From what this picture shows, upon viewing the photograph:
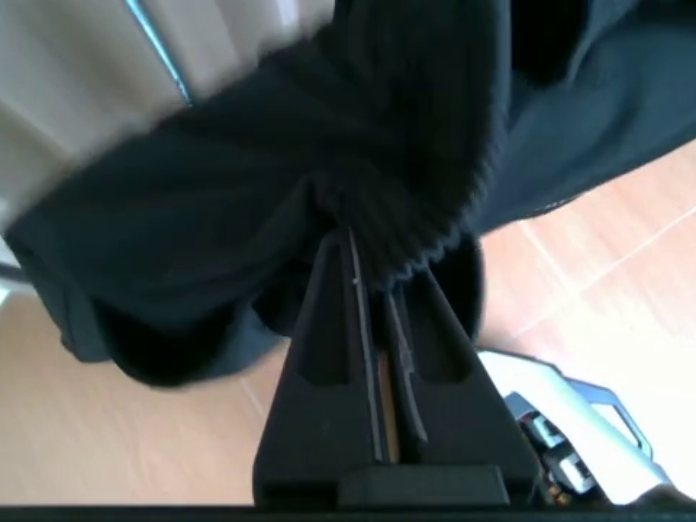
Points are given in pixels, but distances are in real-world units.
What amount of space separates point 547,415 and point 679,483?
1.686ft

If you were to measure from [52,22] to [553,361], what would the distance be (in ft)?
4.098

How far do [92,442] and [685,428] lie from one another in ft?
4.838

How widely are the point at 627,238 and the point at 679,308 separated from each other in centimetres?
21.8

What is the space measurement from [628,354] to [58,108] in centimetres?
136.4

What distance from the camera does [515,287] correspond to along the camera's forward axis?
49.19 inches

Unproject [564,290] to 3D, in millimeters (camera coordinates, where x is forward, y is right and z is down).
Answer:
(1251, 560, 77)

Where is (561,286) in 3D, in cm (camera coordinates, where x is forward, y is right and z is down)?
(125.3, 55.4, 6.6)

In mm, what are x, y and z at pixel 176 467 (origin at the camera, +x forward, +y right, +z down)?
(1144, -424, 508)

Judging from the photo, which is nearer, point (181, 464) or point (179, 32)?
point (179, 32)

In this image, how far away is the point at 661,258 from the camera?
127.1cm

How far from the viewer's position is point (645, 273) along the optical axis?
1.263 m

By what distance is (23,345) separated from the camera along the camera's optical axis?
1.203 meters

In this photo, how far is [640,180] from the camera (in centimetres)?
130.8

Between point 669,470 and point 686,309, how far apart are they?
1.322ft

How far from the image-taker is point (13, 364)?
1.193 metres

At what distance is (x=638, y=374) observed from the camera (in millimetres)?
1215

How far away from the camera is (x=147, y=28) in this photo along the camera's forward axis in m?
0.706

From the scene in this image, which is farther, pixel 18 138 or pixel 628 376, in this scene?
pixel 628 376

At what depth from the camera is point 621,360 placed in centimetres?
122.1
